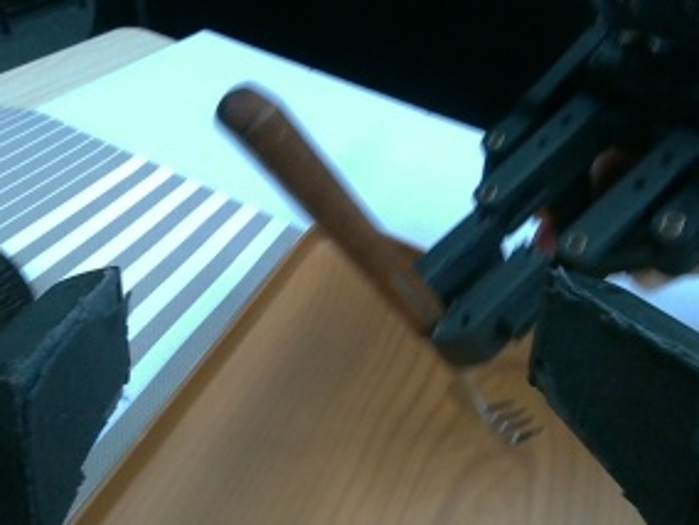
How far does the camera sit from the fork located at (316, 200), in mm? Number only.
110
How far does the camera sit from pixel (141, 85), in mm? Number only.
442
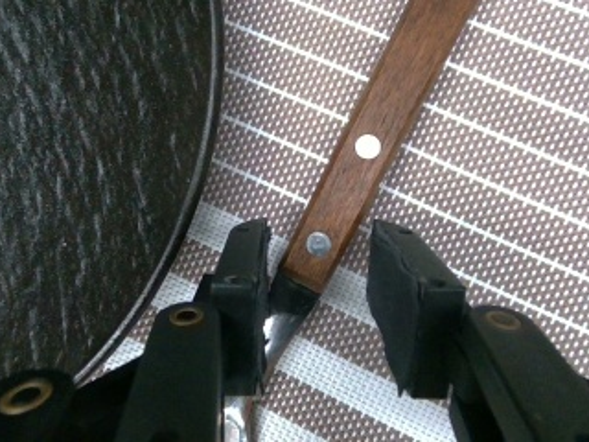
How far does the camera sit from the wooden handle located at (369, 120), in mm? Number only.
91
How far does the camera sit from pixel (21, 183), in mm? Number only.
113
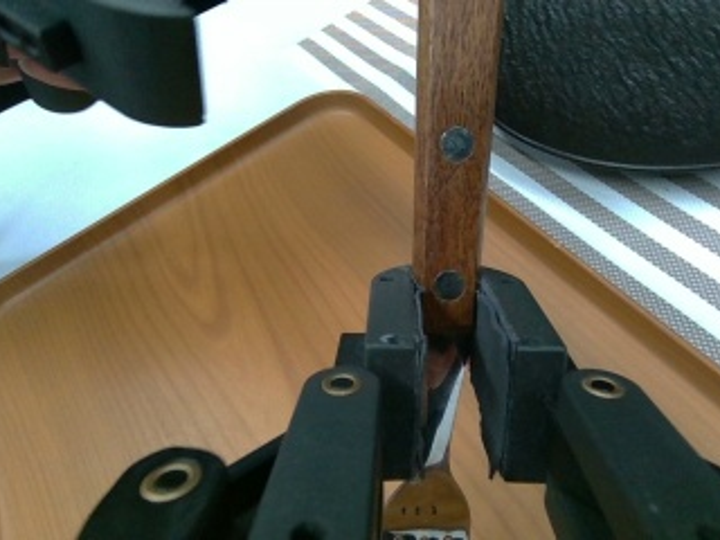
How far does the camera sit from pixel (88, 169), in mm? Number only.
359
How far does the camera sit from the handle located at (457, 111), in mm? Number only.
75
